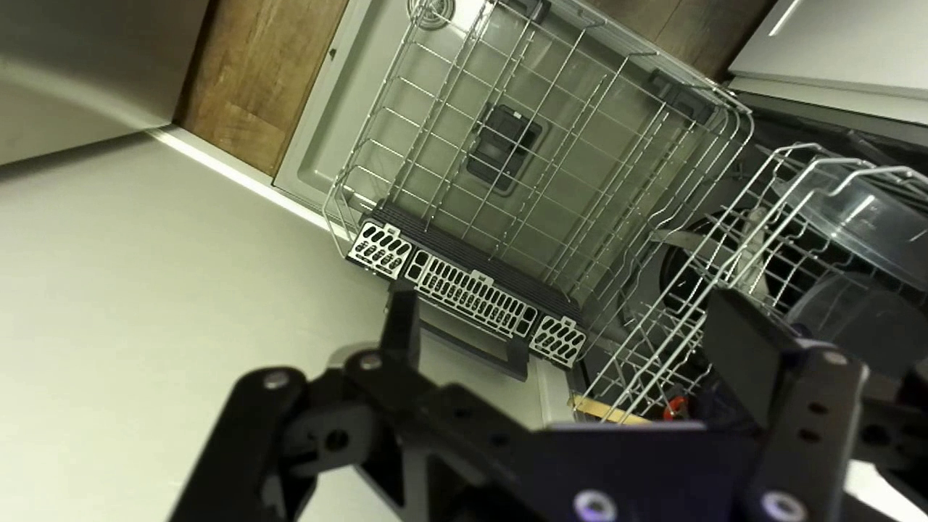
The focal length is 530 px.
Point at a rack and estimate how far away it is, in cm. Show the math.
Pixel: (549, 143)
Endpoints: (381, 85), (652, 231)
Size in the image = sqrt((652 - 381)^2 + (231 - 85)^2) = 308 px
Real size ≈ 60.8 cm
Distance = focal length * real size / size in the image = 530 * 60.8 / 308 = 104.6 cm
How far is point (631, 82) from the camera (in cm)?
98.5
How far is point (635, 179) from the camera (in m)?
1.054
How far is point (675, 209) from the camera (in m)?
1.067
